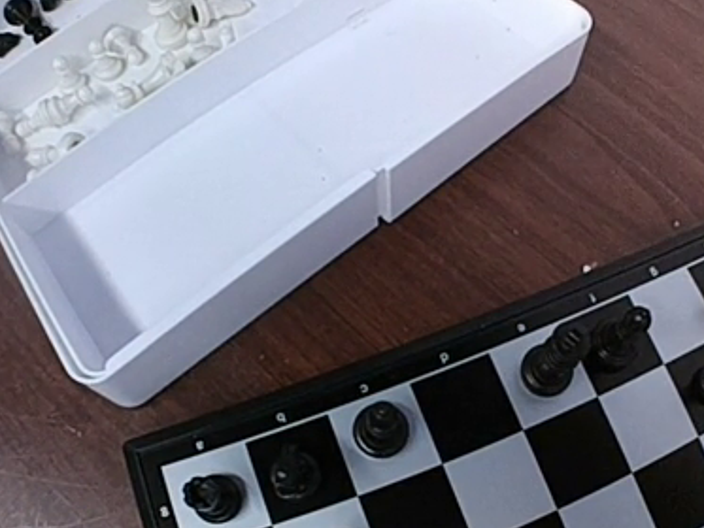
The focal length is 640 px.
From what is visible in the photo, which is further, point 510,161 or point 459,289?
point 510,161

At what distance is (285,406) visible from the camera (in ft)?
0.749

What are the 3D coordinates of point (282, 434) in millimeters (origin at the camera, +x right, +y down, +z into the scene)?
(-25, 61, 223)

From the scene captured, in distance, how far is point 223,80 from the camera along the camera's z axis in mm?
294

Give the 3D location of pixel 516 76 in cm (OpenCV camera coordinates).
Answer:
(6.9, -7.9, 25.7)

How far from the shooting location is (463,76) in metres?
0.307

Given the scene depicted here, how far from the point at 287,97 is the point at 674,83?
8.09 inches

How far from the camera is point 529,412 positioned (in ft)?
0.727

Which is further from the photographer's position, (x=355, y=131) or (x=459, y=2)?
(x=459, y=2)

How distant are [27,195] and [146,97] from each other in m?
0.078

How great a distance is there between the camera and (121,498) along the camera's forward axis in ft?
0.754

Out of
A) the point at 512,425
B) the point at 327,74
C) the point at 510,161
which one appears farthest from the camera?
the point at 327,74

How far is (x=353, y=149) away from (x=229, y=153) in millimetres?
58

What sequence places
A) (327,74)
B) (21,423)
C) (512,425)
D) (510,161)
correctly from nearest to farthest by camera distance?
(512,425), (21,423), (510,161), (327,74)

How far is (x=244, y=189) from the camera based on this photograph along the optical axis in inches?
11.17

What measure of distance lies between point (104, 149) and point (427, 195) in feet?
0.483

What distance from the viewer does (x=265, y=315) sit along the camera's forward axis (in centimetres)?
26.1

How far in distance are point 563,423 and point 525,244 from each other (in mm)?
83

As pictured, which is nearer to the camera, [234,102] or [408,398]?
[408,398]

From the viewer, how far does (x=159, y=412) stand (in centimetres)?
24.5

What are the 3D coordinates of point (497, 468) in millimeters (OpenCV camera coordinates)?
(51, 72, 214)

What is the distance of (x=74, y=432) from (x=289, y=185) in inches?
5.59

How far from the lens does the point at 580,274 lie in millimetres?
245
